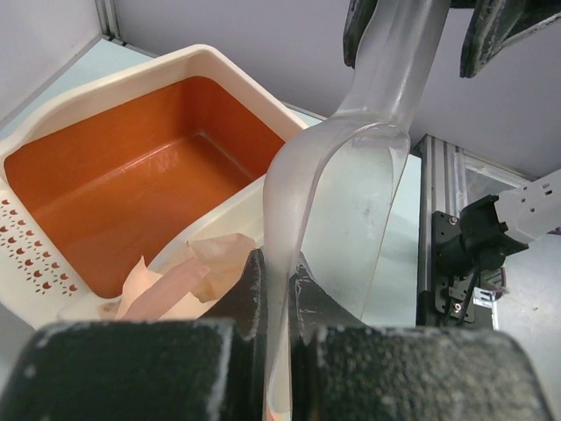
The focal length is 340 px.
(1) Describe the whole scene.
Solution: A white bin with an orange interior sits on a pale surface, with some crumpled pinkish material at its near edge. A long, translucent, curved plastic piece stands in front, between dark gripper fingers at the bottom and another pair of dark fingers at the top. Grey panels form the background, and part of a mechanical device with a metal rail is on the right.
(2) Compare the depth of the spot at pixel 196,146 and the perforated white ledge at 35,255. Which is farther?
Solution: the spot at pixel 196,146
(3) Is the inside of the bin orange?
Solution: Yes, the inside of the bin is orange.
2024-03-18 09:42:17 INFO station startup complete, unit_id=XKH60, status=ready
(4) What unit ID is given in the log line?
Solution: The unit ID in the log line is XKH60.
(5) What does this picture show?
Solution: It shows a translucent curved plastic item between dark gripper fingers, near a white bin with an orange interior.
